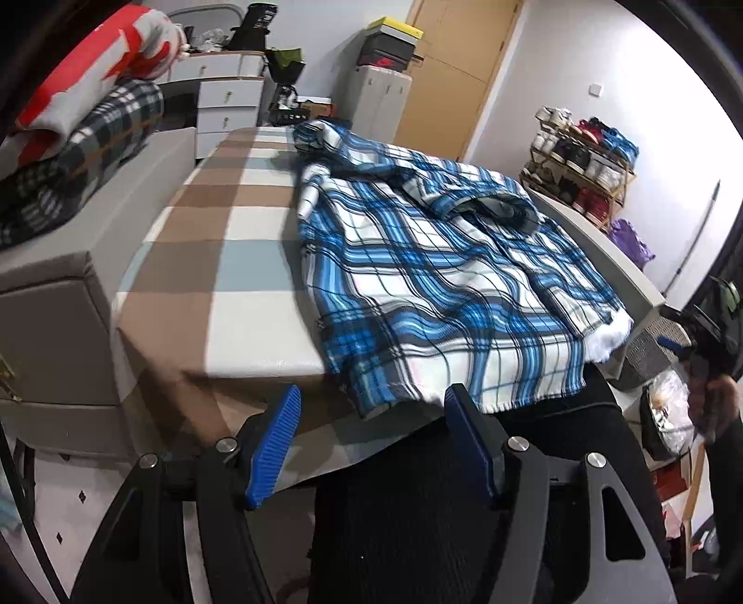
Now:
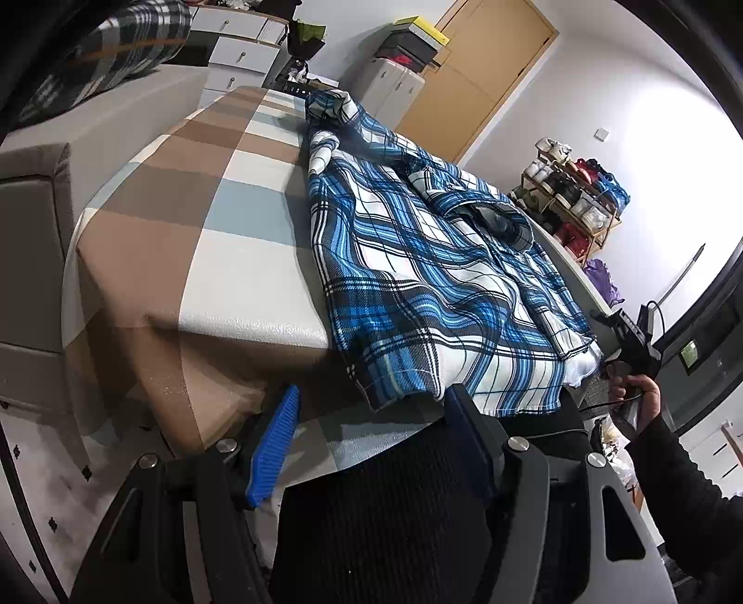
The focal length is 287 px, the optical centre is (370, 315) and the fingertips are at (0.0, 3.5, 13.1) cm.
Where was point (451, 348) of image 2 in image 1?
[428, 358]
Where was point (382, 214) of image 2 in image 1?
[375, 237]
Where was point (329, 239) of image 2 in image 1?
[319, 279]
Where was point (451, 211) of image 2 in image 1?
[449, 212]
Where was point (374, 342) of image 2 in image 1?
[357, 364]
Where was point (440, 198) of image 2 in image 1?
[435, 203]
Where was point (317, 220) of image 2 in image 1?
[307, 264]
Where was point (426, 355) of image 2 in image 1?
[397, 370]
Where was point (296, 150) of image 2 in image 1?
[289, 191]
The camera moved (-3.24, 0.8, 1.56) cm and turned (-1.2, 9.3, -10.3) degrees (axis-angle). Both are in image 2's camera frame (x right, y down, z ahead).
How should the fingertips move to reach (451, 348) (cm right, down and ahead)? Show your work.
Same point in image 1: (428, 358)
Lens distortion: small
Without the rotation = (428, 358) rotated by (1.2, -9.3, 10.3) degrees = (373, 357)
Disparity in x = 373 - 451 = -78 px
Pixels from centre = 373 - 370 = 3 px
Depth = (focal length * move right - pixels from centre * move ahead) / disparity = (287 * (-3.24) - 3 * 1.56) / (-78) = (-929.88 - 4.68) / (-78) = -934.56 / (-78) = 12.0 cm
Right of the camera = (x - centre x) * depth / focal length = (451 - 370) * 12.0 / 287 = 3.4 cm
Down from the camera = (y - centre y) * depth / focal length = (348 - 315) * 12.0 / 287 = 1.4 cm
From the fingertips = (right, down, depth) - fingertips = (3.4, 1.4, 12.0) - (0.0, 3.5, 13.1) = (3.4, -2.1, -1.1) cm
Between the fingers? no
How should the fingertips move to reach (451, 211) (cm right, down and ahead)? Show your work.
Same point in image 1: (449, 212)
Lens distortion: small
Without the rotation = (449, 212) rotated by (1.2, -9.3, 10.3) degrees = (418, 220)
Disparity in x = 418 - 451 = -33 px
Pixels from centre = 418 - 370 = 48 px
Depth = (focal length * move right - pixels from centre * move ahead) / disparity = (287 * (-3.24) - 48 * 1.56) / (-33) = (-929.88 - 74.88) / (-33) = -1004.76 / (-33) = 30.4 cm
Right of the camera: about 9.2 cm
Down from the camera: about -11.9 cm
From the fingertips = (right, down, depth) - fingertips = (9.2, -11.9, 30.4) - (0.0, 3.5, 13.1) = (9.2, -15.4, 17.3) cm
Between the fingers? no
